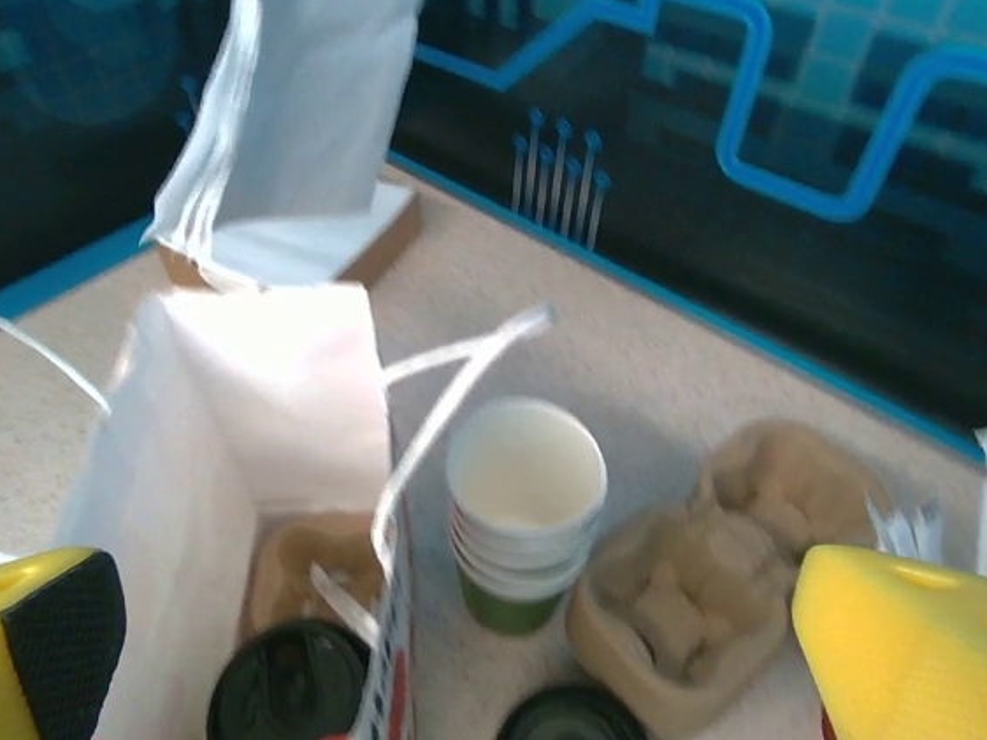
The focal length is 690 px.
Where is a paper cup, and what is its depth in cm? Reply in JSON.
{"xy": [524, 468], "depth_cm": 39.6}
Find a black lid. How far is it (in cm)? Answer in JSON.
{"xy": [571, 712], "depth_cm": 39.2}
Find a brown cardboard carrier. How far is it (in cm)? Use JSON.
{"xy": [677, 616], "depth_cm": 42.3}
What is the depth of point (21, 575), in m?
0.081
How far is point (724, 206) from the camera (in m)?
0.645
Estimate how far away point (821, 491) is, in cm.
45.9
